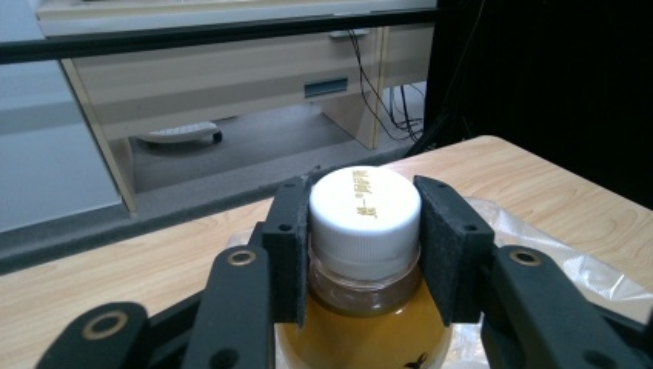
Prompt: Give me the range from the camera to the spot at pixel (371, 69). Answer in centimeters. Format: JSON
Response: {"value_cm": 154.2}

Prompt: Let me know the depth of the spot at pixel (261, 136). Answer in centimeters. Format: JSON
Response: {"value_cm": 190.4}

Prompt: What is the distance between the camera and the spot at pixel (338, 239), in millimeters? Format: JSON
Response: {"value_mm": 79}

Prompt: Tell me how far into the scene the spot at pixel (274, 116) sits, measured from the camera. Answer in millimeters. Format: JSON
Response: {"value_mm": 2126}

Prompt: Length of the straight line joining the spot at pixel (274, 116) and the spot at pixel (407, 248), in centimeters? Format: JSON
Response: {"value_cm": 212.4}

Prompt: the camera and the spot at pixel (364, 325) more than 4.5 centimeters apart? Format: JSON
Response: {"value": true}

